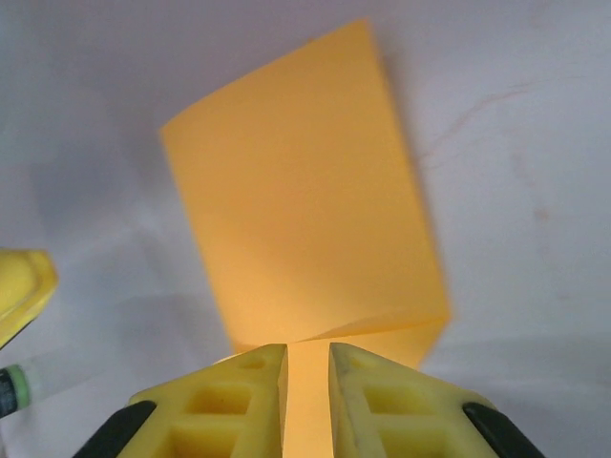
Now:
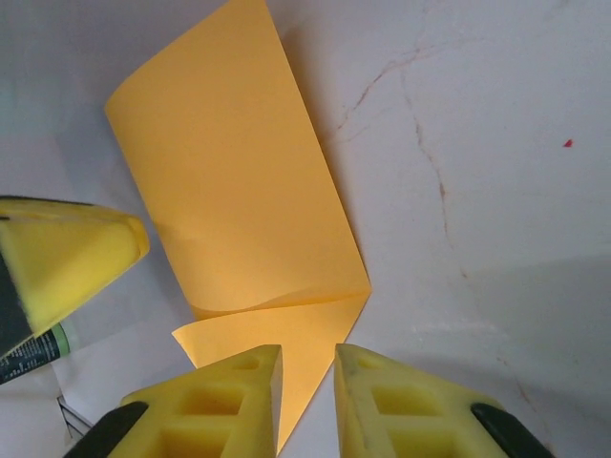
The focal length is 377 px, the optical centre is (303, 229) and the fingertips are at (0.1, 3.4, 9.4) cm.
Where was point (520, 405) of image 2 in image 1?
out of view
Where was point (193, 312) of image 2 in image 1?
[234, 348]
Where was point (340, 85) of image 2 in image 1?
[431, 115]
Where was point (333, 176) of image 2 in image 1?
[418, 200]
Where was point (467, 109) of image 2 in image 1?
[575, 138]
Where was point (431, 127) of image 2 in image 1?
[532, 155]
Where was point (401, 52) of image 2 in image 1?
[500, 86]
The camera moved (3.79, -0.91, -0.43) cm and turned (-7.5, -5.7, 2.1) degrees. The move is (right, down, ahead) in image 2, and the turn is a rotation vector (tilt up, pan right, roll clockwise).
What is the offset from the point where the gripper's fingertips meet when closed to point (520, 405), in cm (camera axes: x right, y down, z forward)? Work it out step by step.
In image 1: out of view, so can't triangulate
Depth: about 9.8 cm
Right of the camera: about 5.7 cm
Down from the camera: about 4.7 cm
From the fingertips = (right, down, depth) - fingertips = (5.7, 4.7, 9.8) - (0.1, 3.4, 9.4) = (5.6, 1.3, 0.4) cm
If I closed now, would that point be between the fingertips? no
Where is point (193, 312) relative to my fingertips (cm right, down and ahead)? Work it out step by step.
In image 1: (234, 348)
Lens distortion: small
Corrected for the turn = (234, 348) rotated by (7.5, 5.7, -2.1) degrees = (277, 296)
Shift in x = 277 - 193 = 84 px
Pixels from centre = 277 - 303 = -26 px
Depth = (focal length * move right - pixels from centre * move ahead) / shift = (377 * 3.79 - (-26) * (-0.43)) / 84 = (1428.83 - 11.18) / 84 = 1417.65 / 84 = 16.9 cm
Right of the camera = (x - centre x) * depth / focal length = (193 - 303) * 16.9 / 377 = -4.9 cm
Down from the camera = (y - centre y) * depth / focal length = (312 - 229) * 16.9 / 377 = 3.7 cm
From the fingertips = (right, down, depth) - fingertips = (-4.9, 3.7, 16.9) - (0.1, 3.4, 9.4) = (-5.0, 0.3, 7.5) cm
If I closed now, would that point be between the fingertips? no
